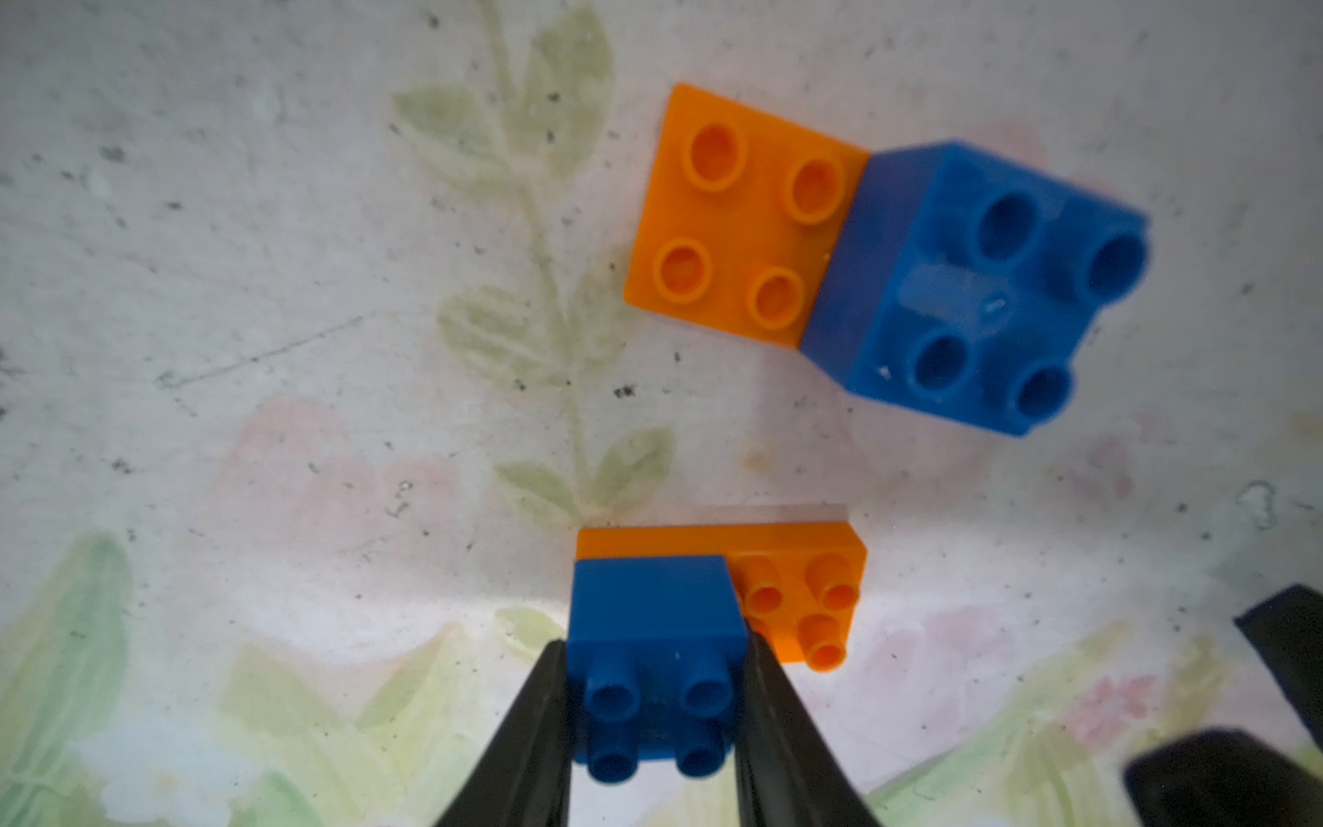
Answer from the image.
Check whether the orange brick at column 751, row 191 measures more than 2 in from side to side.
no
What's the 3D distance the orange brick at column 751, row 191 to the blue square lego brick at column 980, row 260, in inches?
Around 1.3 in, point to point.
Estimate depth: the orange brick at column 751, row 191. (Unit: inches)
2.8 in, roughly.
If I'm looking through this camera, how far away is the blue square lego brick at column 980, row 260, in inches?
Looks like 2.2 in.
